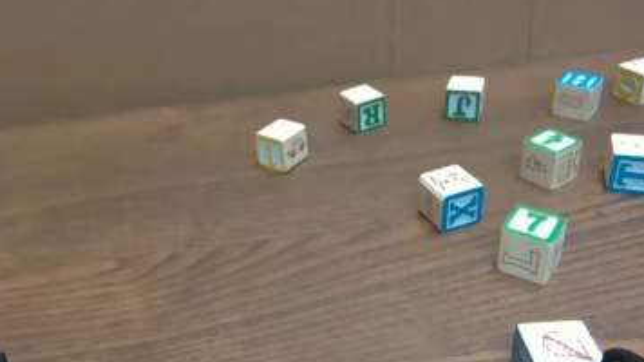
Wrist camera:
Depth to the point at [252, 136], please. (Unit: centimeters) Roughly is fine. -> I'd estimate 53 cm.
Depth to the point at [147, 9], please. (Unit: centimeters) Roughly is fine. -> I'd estimate 57 cm.
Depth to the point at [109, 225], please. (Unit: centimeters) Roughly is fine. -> I'd estimate 43 cm.
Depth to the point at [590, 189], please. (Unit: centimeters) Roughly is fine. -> I'd estimate 43 cm.
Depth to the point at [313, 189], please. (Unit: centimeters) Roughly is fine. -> I'd estimate 45 cm.
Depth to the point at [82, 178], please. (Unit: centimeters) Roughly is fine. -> I'd estimate 49 cm.
